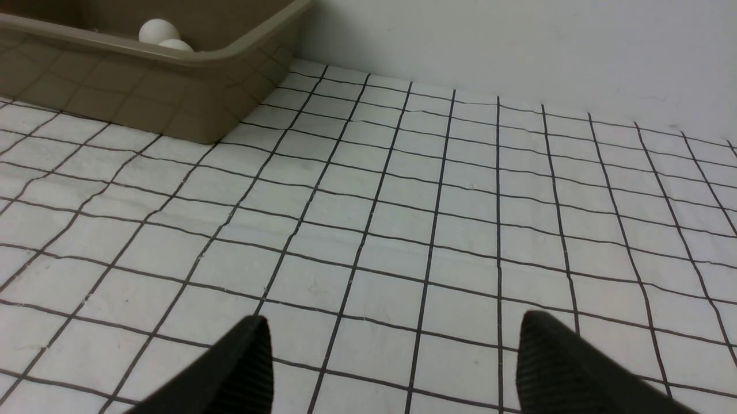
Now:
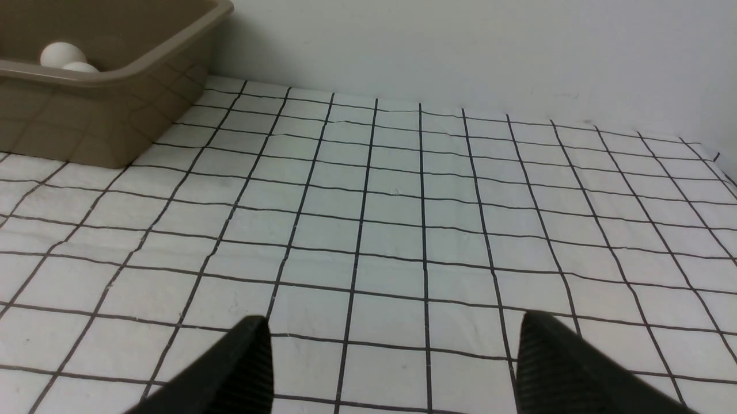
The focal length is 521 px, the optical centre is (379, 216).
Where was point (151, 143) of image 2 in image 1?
[238, 122]
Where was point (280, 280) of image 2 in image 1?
[357, 265]
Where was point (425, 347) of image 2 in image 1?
[497, 345]
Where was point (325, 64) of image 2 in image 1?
[406, 53]
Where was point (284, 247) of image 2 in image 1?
[361, 233]
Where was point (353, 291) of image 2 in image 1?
[427, 282]
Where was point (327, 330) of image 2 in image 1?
[401, 318]
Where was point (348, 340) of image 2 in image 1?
[421, 330]
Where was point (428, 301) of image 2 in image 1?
[501, 299]
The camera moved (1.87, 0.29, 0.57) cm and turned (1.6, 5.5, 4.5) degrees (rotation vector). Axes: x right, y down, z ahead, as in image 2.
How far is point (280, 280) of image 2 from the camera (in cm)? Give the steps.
In image 1: (357, 265)
Lens distortion: small
With the camera's turn undone = (357, 265) rotated by (-1.6, -5.5, -4.5) degrees = (311, 284)
Disparity in x = 311 − 280 = 31 px
Pixels from centre = 311 − 379 = -68 px
Depth = (focal length × move right − pixels from centre × move ahead) / disparity = (521 × 1.87 − (-68) × 0.57) / 31 = (974.27 − (-38.76)) / 31 = 1013.03 / 31 = 32.7 cm
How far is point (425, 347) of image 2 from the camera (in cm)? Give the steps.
In image 1: (497, 345)
Lens distortion: small
With the camera's turn undone = (497, 345) rotated by (-1.6, -5.5, -4.5) degrees = (456, 350)
Disparity in x = 456 − 425 = 31 px
Pixels from centre = 456 − 379 = 77 px
Depth = (focal length × move right − pixels from centre × move ahead) / disparity = (521 × 1.87 − 77 × 0.57) / 31 = (974.27 − 43.89) / 31 = 930.38 / 31 = 30.0 cm
